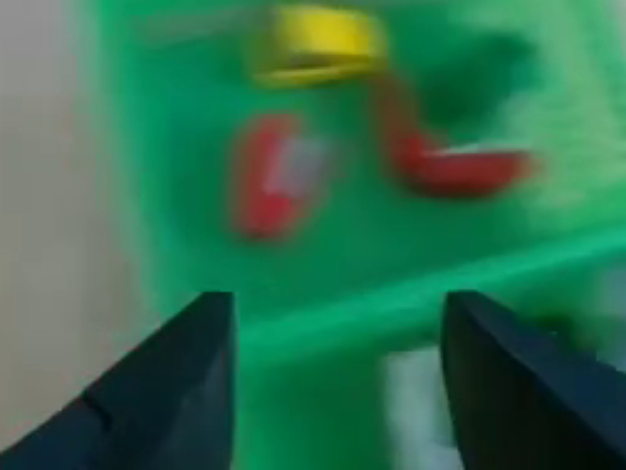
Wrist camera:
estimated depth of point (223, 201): 25.1 cm
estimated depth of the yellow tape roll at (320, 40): 24.7 cm
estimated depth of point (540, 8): 25.4 cm
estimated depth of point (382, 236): 26.3 cm
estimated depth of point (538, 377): 8.0 cm
